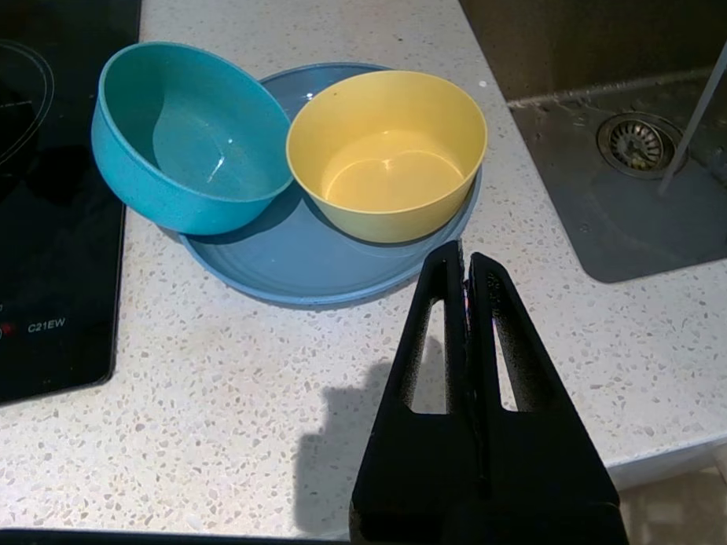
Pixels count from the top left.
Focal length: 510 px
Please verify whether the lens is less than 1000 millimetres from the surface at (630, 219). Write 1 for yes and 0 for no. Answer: 1
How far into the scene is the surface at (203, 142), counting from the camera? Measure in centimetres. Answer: The camera is 33.6 centimetres from the surface at (203, 142).
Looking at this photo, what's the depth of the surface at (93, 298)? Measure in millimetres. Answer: About 328 millimetres from the camera.
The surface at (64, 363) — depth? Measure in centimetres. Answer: About 30.7 centimetres from the camera.
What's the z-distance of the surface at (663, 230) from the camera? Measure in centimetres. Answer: About 51.1 centimetres from the camera.
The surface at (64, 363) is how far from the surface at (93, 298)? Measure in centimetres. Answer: It comes to 4.3 centimetres.
